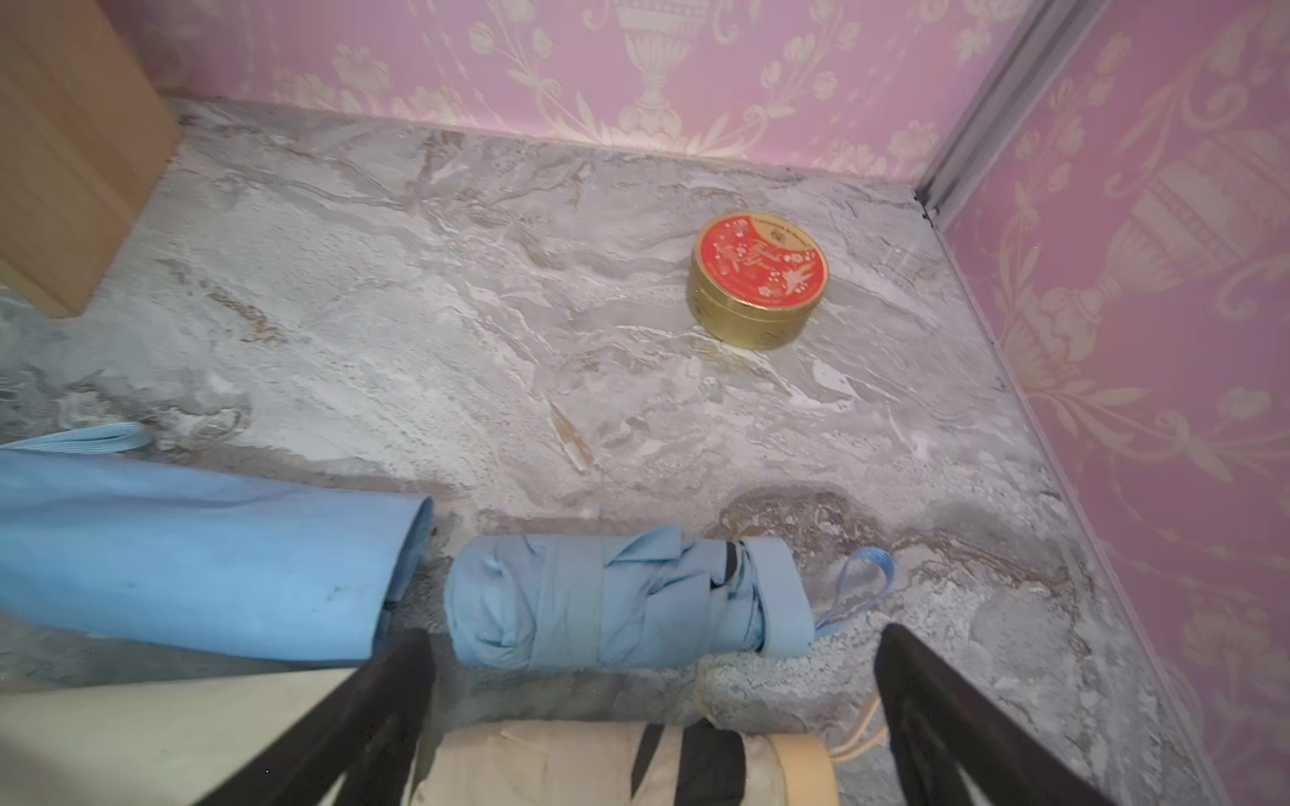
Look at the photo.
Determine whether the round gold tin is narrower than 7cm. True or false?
False
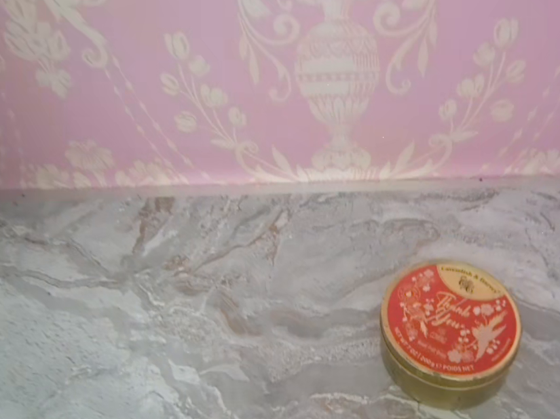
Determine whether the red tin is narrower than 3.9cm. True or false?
False
